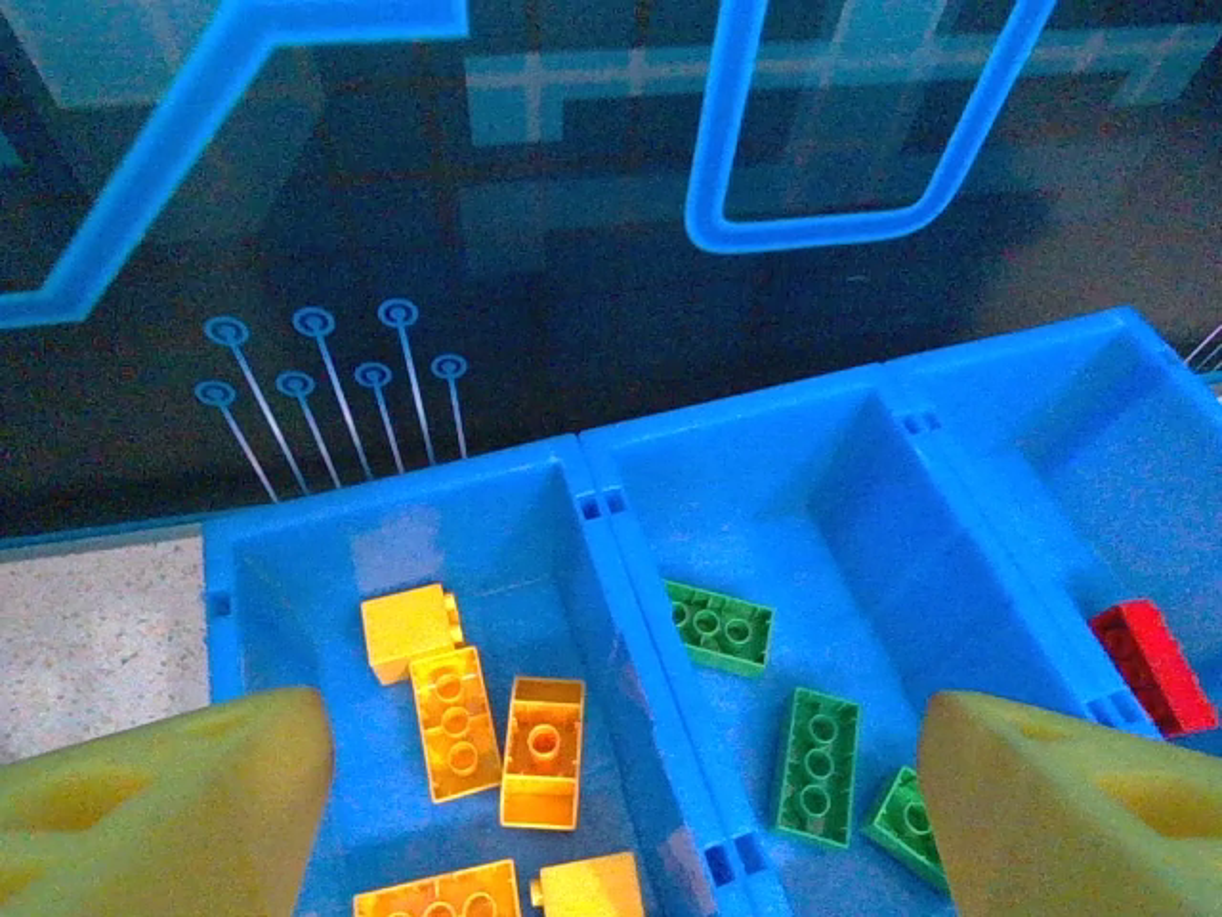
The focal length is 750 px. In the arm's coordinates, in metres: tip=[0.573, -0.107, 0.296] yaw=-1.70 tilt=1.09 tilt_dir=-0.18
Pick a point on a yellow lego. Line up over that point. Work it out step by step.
Yellow lego: at (541, 782)
Spot straight below the gripper: (562, 900)
Gap right in the image ≈ -0.011 m
Gap up in the image ≈ 0.041 m
Image right, in the arm's axes = (cos(yaw), sin(yaw)) = (cos(-1.70), sin(-1.70)) = (-0.129, -0.992)
Image up, in the arm's axes = (-sin(yaw), cos(yaw)) = (0.992, -0.129)
Move = gap right × image right + gap up × image up = -0.011 × (-0.129, -0.992) + 0.041 × (0.992, -0.129) = (0.042, 0.006) m
Goal = tip + move = (0.573, -0.107) + (0.042, 0.006) = (0.615, -0.101) m
Length of the move = √(0.042² + 0.006²) = 0.042 m
Lined up before the move (within 0.02 m)? 0.042 ≥ 0.02, so no
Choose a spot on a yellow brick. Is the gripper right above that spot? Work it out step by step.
Yellow brick: at (600, 887)
Spot straight below the gripper: (562, 900)
Gap right in the image ≈ 0.014 m
Gap up in the image ≈ 0.005 m
Image right, in the arm's axes = (cos(yaw), sin(yaw)) = (cos(-1.70), sin(-1.70)) = (-0.129, -0.992)
Image up, in the arm's axes = (-sin(yaw), cos(yaw)) = (0.992, -0.129)
Move = gap right × image right + gap up × image up = 0.014 × (-0.129, -0.992) + 0.005 × (0.992, -0.129) = (0.003, -0.015) m
Goal = tip + move = (0.573, -0.107) + (0.003, -0.015) = (0.576, -0.122) m
Length of the move = √(0.003² + (-0.015)²) = 0.015 m
Lined up (within 0.02 m)? 0.015 < 0.02, so yes
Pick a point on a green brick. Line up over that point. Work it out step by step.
Green brick: at (816, 763)
Spot straight below the gripper: (562, 900)
Gap right in the image ≈ 0.114 m
Gap up in the image ≈ 0.058 m
Image right, in the arm's axes = (cos(yaw), sin(yaw)) = (cos(-1.70), sin(-1.70)) = (-0.129, -0.992)
Image up, in the arm's axes = (-sin(yaw), cos(yaw)) = (0.992, -0.129)
Move = gap right × image right + gap up × image up = 0.114 × (-0.129, -0.992) + 0.058 × (0.992, -0.129) = (0.043, -0.121) m
Goal = tip + move = (0.573, -0.107) + (0.043, -0.121) = (0.616, -0.228) m
Length of the move = √(0.043² + (-0.121)²) = 0.128 m
Lined up before the move (within 0.02 m)? 0.128 ≥ 0.02, so no
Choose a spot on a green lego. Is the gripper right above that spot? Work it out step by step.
Green lego: at (898, 826)
Spot straight below the gripper: (562, 900)
Gap right in the image ≈ 0.146 m
Gap up in the image ≈ 0.031 m
Image right, in the arm's axes = (cos(yaw), sin(yaw)) = (cos(-1.70), sin(-1.70)) = (-0.129, -0.992)
Image up, in the arm's axes = (-sin(yaw), cos(yaw)) = (0.992, -0.129)
Move = gap right × image right + gap up × image up = 0.146 × (-0.129, -0.992) + 0.031 × (0.992, -0.129) = (0.012, -0.149) m
Goal = tip + move = (0.573, -0.107) + (0.012, -0.149) = (0.585, -0.256) m
Length of the move = √(0.012² + (-0.149)²) = 0.149 m
Lined up (within 0.02 m)? 0.149 ≥ 0.02, so no
